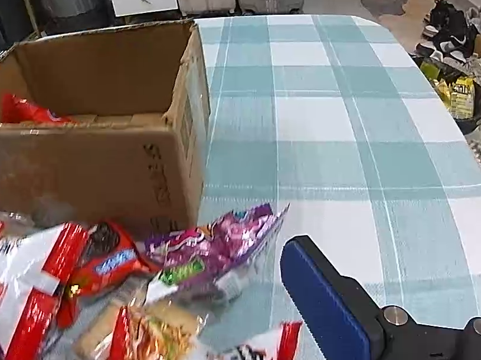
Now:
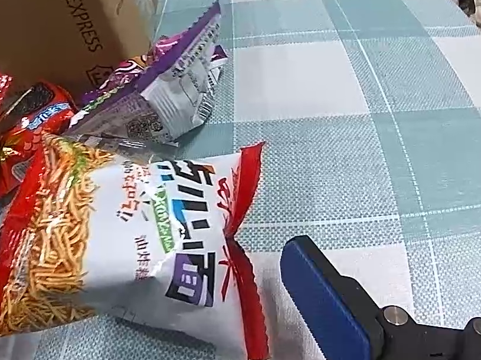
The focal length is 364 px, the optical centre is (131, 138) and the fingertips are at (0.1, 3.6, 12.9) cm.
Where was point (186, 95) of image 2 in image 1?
[247, 277]
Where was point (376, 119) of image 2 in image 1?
[387, 289]
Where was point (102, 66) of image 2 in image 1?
[166, 216]
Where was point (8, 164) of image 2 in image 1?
[75, 300]
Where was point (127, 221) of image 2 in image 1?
out of view
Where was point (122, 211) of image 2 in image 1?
out of view
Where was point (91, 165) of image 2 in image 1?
[178, 351]
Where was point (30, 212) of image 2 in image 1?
out of view
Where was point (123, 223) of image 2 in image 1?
out of view
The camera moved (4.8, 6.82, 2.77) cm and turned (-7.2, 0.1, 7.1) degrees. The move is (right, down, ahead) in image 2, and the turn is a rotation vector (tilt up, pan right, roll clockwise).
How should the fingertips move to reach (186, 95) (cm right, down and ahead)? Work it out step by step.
In image 1: (247, 277)
Lens distortion: too large to triangulate
Depth by eye ≈ 17.1 cm
Right of the camera = (x − centre x) × depth / focal length = (186 − 131) × 17.1 / 364 = 2.6 cm
Down from the camera = (y − centre y) × depth / focal length = (95 − 138) × 17.1 / 364 = -2.0 cm
From the fingertips = (right, down, depth) − fingertips = (2.6, -2.0, 17.1) − (0.1, 3.6, 12.9) = (2.5, -5.6, 4.2) cm
If I closed now, would that point be between the fingertips? no
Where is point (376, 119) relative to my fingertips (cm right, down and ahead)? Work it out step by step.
In image 1: (387, 289)
Lens distortion: too large to triangulate
Depth by eye ≈ 17.4 cm
Right of the camera ≈ 14.1 cm
Down from the camera ≈ -1.1 cm
From the fingertips = (right, down, depth) − fingertips = (14.1, -1.1, 17.4) − (0.1, 3.6, 12.9) = (14.0, -4.7, 4.5) cm
If I closed now, would that point be between the fingertips? no
